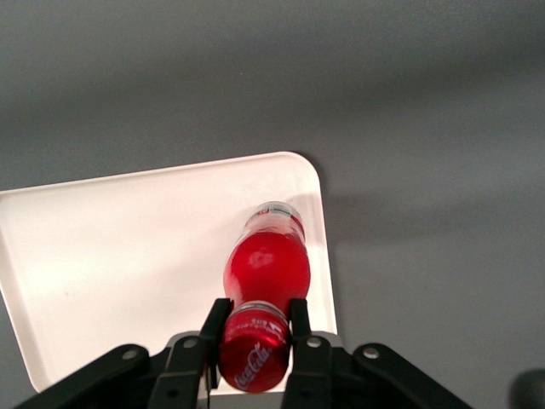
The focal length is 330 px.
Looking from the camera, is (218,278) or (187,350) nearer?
(187,350)

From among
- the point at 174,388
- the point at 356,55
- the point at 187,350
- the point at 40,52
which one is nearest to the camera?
the point at 174,388

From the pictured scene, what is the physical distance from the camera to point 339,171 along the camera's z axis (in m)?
0.320

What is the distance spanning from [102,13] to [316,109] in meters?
0.222

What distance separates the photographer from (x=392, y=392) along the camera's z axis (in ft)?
0.289

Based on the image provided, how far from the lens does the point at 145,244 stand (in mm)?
351

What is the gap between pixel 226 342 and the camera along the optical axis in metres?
0.118

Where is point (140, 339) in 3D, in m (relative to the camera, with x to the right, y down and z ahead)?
(-0.157, 0.156, 0.376)

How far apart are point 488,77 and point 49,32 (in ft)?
1.359

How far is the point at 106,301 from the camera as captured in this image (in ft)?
1.213

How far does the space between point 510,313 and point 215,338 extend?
346mm

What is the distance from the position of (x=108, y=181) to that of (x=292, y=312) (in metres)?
0.284

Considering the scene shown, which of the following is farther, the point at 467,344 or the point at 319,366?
the point at 467,344

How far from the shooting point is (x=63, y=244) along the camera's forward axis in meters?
0.360

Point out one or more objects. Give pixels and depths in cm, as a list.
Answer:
- small red coke bottle (266, 265): 16.8 cm

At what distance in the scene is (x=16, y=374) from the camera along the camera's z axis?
1.318 feet

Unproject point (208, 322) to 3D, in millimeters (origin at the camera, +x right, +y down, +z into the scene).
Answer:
(-27, 46, 127)

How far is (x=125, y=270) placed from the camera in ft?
1.180
